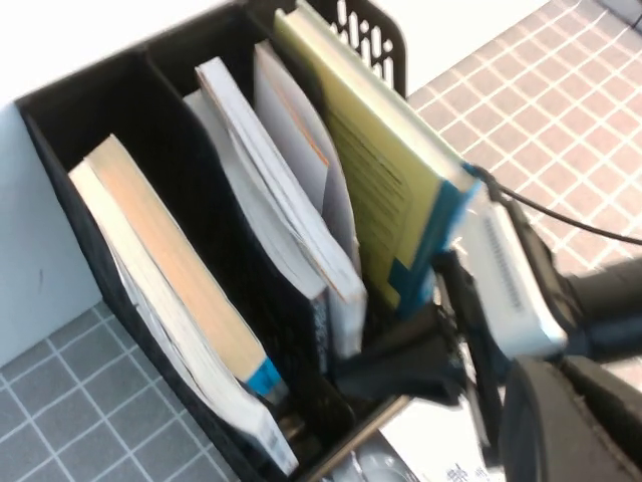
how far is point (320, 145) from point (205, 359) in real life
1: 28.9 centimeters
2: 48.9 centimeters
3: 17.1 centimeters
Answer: 3: 17.1 centimeters
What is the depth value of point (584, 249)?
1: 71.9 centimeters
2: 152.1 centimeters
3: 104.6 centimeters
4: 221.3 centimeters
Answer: 1: 71.9 centimeters
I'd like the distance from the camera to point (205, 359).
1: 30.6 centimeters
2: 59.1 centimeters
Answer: 1: 30.6 centimeters
